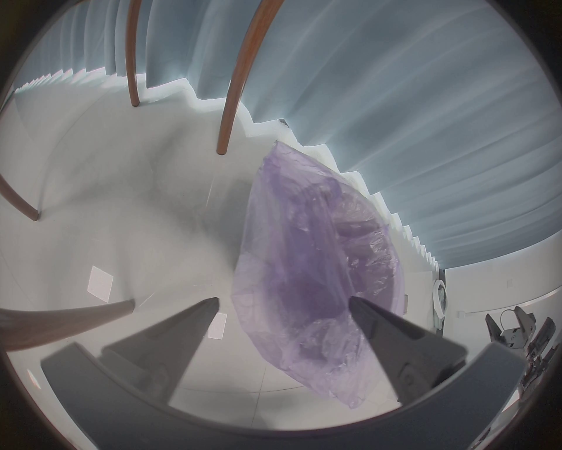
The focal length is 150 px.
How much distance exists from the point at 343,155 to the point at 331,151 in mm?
55

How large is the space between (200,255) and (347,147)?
0.584 m

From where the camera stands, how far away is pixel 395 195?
24.90 inches

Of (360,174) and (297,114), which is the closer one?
(297,114)

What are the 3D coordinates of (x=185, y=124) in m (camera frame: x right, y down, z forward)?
(-0.277, -0.295, 0.344)

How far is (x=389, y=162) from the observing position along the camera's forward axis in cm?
50.9

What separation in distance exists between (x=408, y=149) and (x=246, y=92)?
24.06 inches

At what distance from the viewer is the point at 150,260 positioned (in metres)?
0.242

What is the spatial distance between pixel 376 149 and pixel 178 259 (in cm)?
64.5

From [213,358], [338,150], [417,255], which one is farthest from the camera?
[417,255]

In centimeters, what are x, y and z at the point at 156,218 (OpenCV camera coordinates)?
(-26.6, -1.6, 26.7)

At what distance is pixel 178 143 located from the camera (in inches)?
12.81

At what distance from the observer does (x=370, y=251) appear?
224 mm

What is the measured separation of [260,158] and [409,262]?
1.072 m

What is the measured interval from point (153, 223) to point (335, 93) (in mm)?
555

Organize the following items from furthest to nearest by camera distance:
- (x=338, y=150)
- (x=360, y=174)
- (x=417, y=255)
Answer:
(x=417, y=255) > (x=360, y=174) > (x=338, y=150)

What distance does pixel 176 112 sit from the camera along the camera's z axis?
0.337 metres

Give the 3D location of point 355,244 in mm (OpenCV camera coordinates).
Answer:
(122, 31, 233)

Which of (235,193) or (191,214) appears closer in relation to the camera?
(191,214)

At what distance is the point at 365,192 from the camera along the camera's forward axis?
0.683 m

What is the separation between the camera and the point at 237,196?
37.0cm

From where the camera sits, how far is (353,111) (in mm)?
371

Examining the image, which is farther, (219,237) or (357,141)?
(357,141)
